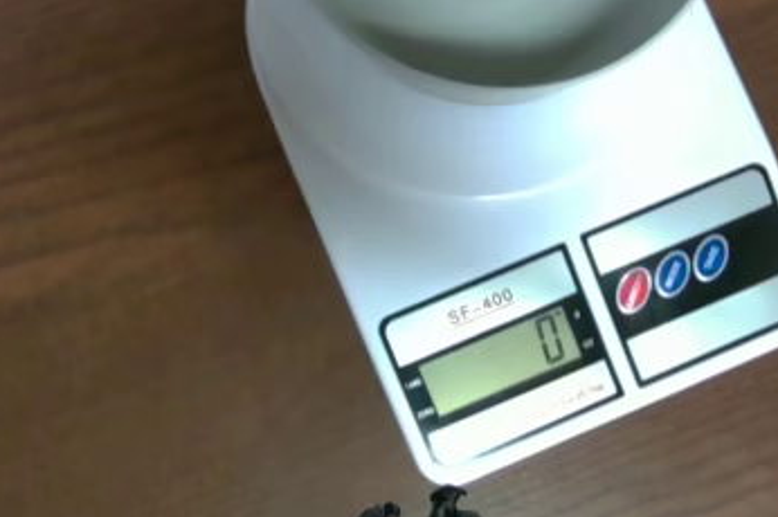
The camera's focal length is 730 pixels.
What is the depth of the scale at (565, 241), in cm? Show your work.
Actual span ≈ 15.1 cm
Edge pixels: (312, 218), (724, 48)
Span in the image = √((724 − 312)² + (218 − 48)²) = 446 px
Distance from the camera = focal length × actual span ÷ span in the image = 730 × 15.1 ÷ 446 = 24.7 cm
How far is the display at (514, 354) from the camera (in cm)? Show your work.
Actual span ≈ 5.2 cm
Edge pixels: (429, 391), (572, 330)
Span in the image = √((572 − 429)² + (391 − 330)²) = 155 px
Distance from the camera = focal length × actual span ÷ span in the image = 730 × 5.2 ÷ 155 = 24.5 cm
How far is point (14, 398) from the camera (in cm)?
25.7
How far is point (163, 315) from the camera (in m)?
0.26
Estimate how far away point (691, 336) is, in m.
0.25
